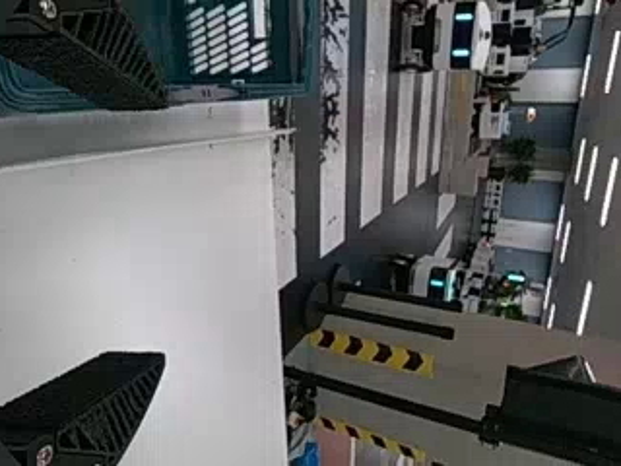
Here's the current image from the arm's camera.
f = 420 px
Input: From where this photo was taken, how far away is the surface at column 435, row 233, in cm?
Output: The camera is separated from the surface at column 435, row 233 by 685.2 centimetres.
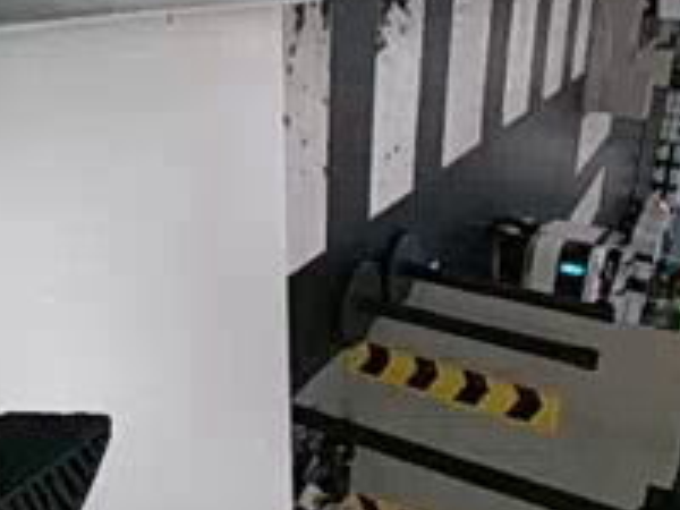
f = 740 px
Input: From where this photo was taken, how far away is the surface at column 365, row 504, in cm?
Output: The camera is separated from the surface at column 365, row 504 by 301.5 centimetres.
